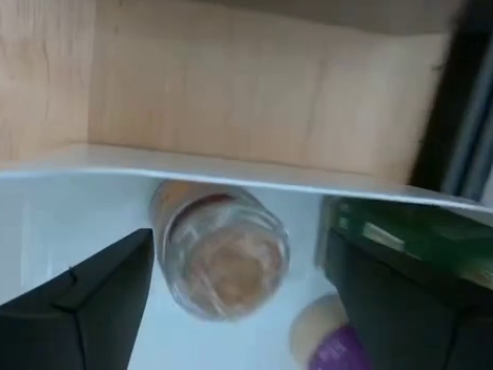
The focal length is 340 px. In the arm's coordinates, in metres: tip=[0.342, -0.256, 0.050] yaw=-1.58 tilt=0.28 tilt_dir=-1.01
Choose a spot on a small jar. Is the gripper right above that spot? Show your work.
Small jar: pixel (221, 249)
Going straight down, the gripper lands at: (239, 239)
Gap right in the picture ≈ -0.009 m
Gap up in the picture ≈ 0.002 m
Picture right, in the arm's axes = (cos(yaw), sin(yaw)) = (cos(-1.58), sin(-1.58)) = (-0.009, -1.000)
Picture up, in the arm's axes = (-sin(yaw), cos(yaw)) = (1.000, -0.009)
Move = gap right × picture right + gap up × picture up = -0.009 × (-0.009, -1.000) + 0.002 × (1.000, -0.009) = (0.002, 0.009) m
New position = tip + move = (0.342, -0.256) + (0.002, 0.009) = (0.344, -0.247) m
Distance to move = √(0.002² + 0.009²) = 0.009 m
Lined up (within 0.02 m)? 0.009 < 0.02, so yes
